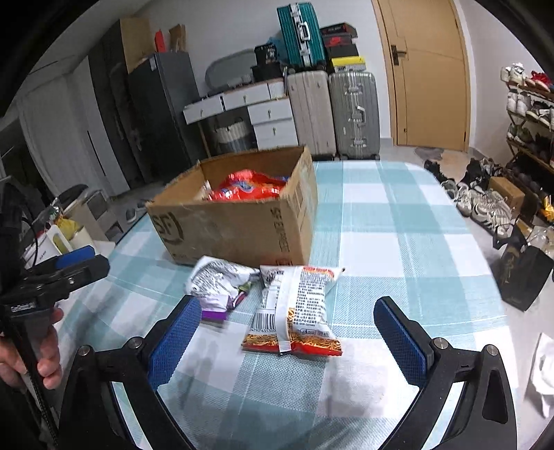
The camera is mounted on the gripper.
nearer the camera, the table seen at column 398, row 225 or the spot at column 288, row 186 = spot at column 288, row 186
d(the table seen at column 398, row 225, the spot at column 169, row 101) (cm) = 229.5
the spot at column 399, row 81 z distance from camera (cm) = 150.6
3D dist the spot at column 288, row 186 to the spot at column 348, row 349 (cm) = 15.9
measured depth of the spot at column 348, row 349 (cm) = 16.8
